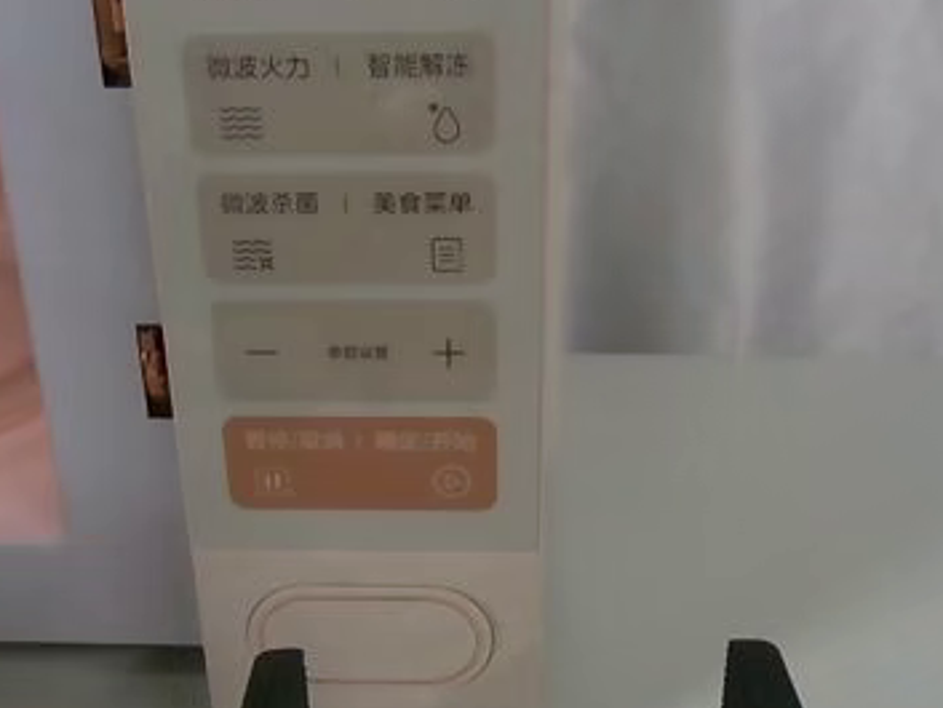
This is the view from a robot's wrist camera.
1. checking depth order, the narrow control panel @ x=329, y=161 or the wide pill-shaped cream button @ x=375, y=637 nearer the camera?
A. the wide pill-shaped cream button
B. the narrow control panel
B
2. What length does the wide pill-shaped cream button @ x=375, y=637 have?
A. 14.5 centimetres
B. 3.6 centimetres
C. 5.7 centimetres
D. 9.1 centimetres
C
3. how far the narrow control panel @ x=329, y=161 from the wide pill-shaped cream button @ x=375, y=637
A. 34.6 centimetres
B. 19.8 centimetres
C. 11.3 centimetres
C
